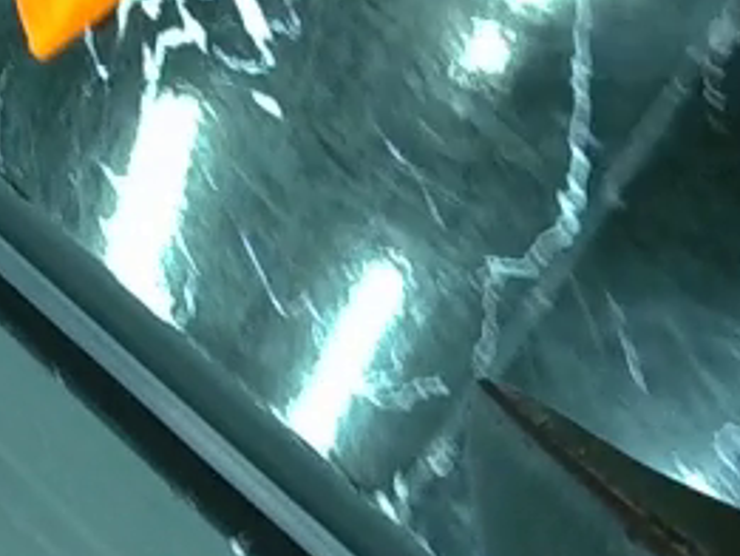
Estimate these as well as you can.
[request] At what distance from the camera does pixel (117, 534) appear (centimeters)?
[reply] 28cm
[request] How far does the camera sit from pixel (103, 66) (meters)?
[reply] 0.22m
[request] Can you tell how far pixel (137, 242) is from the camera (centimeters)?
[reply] 24cm
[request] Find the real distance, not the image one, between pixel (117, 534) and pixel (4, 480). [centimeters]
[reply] 5cm
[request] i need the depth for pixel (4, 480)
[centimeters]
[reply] 31cm
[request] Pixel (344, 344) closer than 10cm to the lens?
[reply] no
